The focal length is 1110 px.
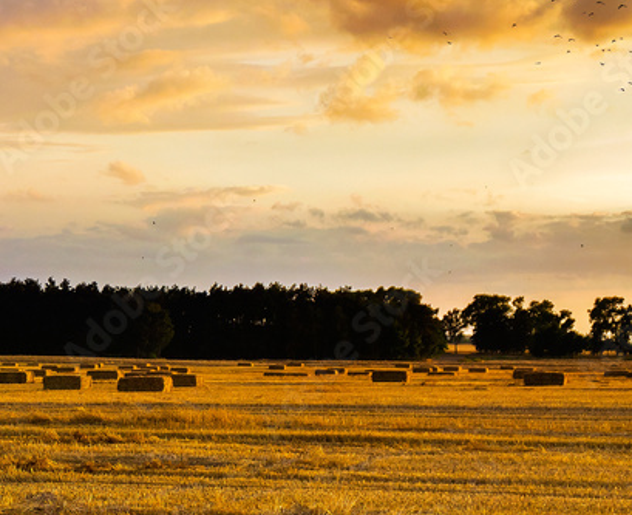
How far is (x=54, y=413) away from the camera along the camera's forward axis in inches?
1475

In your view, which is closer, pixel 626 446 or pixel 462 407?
pixel 626 446

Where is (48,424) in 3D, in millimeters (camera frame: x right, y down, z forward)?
(-8192, 5116, 33827)

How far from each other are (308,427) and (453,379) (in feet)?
135

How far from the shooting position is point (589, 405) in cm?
4664

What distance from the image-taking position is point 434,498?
21000 mm

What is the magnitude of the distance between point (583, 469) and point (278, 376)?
52570 mm

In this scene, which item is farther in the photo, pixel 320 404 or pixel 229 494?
pixel 320 404

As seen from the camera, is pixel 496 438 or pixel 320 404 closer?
pixel 496 438

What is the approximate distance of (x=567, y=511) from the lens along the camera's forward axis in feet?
64.5

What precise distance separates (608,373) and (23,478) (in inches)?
2470

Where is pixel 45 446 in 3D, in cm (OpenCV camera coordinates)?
(-704, 490, 2874)

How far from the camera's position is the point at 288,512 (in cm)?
1891

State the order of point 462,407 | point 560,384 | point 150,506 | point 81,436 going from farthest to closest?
point 560,384, point 462,407, point 81,436, point 150,506

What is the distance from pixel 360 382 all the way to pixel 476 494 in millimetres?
47636

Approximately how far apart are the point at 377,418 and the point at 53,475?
17.6 m

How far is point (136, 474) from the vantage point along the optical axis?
24097 mm

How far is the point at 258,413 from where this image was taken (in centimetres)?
3974

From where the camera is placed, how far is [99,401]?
1845 inches

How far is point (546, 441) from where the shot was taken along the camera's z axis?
105 feet

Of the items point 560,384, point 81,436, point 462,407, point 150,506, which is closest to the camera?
point 150,506

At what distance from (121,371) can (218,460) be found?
148 feet

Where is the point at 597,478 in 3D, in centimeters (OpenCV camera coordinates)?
(590, 467, 2444)
